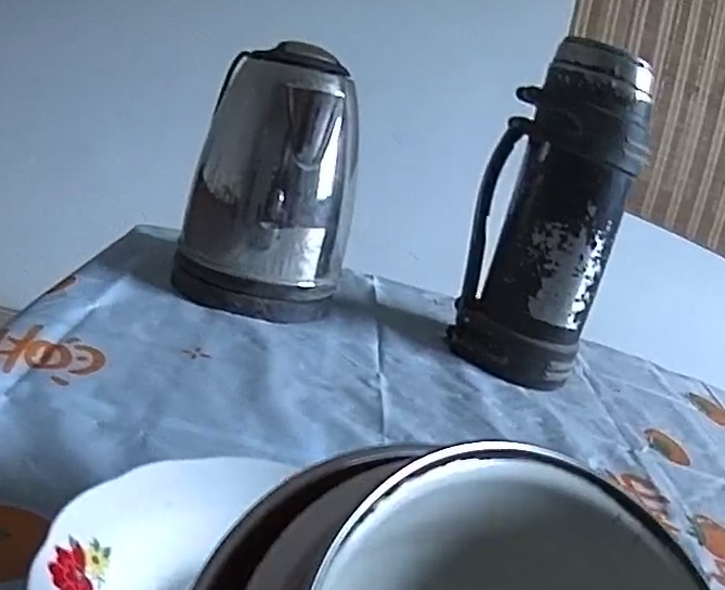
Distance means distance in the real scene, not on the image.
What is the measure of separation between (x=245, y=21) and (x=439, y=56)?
53.6 centimetres

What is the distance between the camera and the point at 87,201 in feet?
6.278

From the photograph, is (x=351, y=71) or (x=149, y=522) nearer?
(x=149, y=522)

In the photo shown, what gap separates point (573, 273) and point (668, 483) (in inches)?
7.96

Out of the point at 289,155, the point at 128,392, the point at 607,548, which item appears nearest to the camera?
the point at 607,548

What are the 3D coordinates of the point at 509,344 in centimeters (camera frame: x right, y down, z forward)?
(13.9, 4.2, 61.5)

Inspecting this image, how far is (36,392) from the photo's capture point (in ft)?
1.232

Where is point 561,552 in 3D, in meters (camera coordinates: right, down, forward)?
(0.045, 0.053, 0.131)

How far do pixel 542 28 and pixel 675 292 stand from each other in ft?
2.885

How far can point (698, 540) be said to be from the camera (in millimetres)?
443

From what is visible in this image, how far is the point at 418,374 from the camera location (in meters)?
0.568

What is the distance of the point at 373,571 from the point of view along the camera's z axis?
116 mm

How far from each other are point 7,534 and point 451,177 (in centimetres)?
172.3

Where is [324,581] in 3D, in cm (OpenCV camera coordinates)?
(-0.5, 4.0, 8.7)

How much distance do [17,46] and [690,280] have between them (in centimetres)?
217.9

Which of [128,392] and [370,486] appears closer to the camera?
[370,486]

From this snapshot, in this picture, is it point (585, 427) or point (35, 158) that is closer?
point (585, 427)

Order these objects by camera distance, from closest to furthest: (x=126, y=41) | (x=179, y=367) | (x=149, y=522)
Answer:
(x=149, y=522), (x=179, y=367), (x=126, y=41)

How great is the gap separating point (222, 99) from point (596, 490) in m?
0.535

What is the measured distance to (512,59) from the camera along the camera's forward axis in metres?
1.771

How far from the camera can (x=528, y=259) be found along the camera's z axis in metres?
0.600

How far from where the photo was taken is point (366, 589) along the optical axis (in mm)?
116

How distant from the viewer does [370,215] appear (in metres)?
1.903
